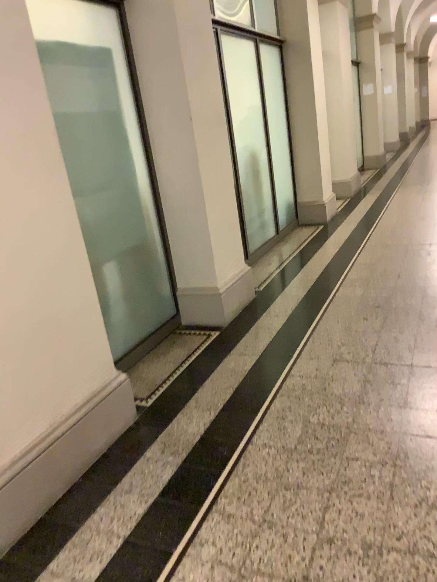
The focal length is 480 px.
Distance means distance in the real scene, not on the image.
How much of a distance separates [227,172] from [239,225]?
2.19 feet

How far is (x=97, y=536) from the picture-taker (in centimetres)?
174

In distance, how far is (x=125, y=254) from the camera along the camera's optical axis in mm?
3070

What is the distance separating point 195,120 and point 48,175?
1.40 m

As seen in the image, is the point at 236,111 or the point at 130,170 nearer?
the point at 130,170

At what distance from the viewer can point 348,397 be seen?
2354 mm

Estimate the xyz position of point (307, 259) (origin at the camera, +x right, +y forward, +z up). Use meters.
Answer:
(0.86, 4.65, 0.24)

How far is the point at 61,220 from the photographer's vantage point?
6.72ft

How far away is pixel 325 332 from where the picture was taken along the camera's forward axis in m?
3.13

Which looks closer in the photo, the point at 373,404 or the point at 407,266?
the point at 373,404

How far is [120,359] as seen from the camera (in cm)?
298

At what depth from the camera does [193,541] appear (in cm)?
166

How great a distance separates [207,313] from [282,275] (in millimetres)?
1125

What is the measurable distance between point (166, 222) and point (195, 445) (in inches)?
67.1

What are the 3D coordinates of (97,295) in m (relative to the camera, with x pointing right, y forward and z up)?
(-0.69, 2.80, -0.06)

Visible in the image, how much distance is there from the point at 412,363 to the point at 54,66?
2.37 m

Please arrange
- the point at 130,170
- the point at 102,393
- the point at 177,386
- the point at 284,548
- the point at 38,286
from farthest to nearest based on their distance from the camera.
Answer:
the point at 130,170, the point at 177,386, the point at 102,393, the point at 38,286, the point at 284,548

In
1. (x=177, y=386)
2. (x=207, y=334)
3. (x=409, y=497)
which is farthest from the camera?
(x=207, y=334)

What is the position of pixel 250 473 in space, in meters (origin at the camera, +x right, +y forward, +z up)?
(0.13, 1.93, -0.75)

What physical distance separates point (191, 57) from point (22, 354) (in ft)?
7.17

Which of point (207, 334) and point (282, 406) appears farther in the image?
point (207, 334)

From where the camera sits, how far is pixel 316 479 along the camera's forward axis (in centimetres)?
185

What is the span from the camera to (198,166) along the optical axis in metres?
3.16
